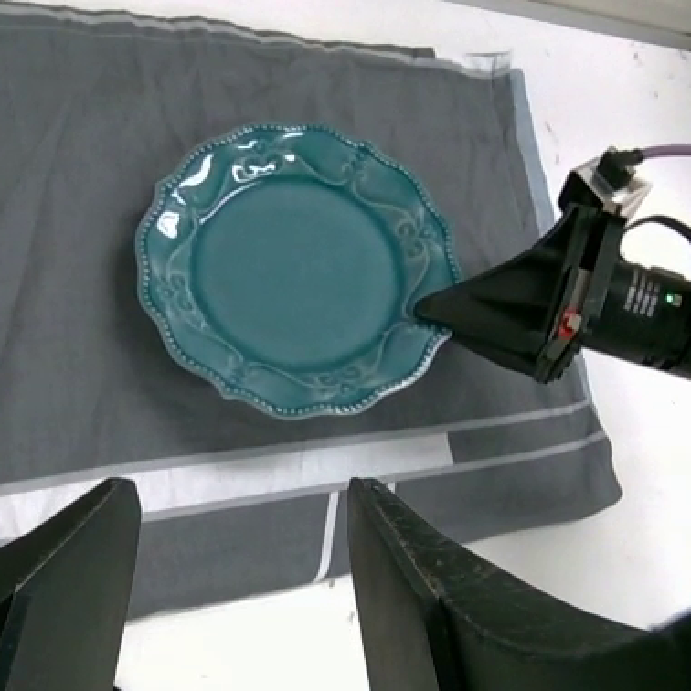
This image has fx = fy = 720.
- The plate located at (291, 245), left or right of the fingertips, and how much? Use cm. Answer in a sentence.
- Seen from the wrist camera, the plate located at (291, 245) is offset from the fingertips by 2.3 cm to the right.
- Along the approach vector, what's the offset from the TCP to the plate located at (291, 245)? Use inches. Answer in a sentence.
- For the fingertips to be even with the plate located at (291, 245), the arm must advance 12.0 in.
